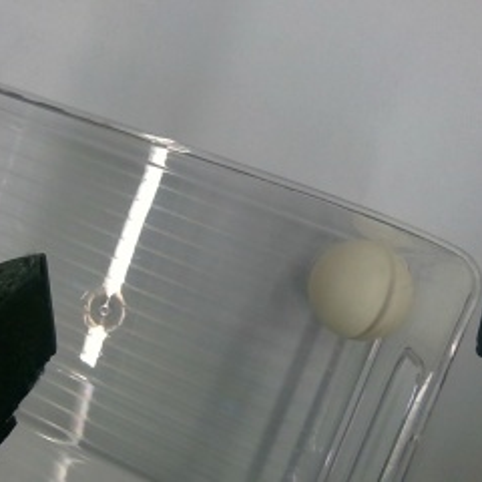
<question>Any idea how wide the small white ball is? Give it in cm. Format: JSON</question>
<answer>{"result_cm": 4.0}</answer>
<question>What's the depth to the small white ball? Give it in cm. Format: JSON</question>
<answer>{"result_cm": 16.3}</answer>
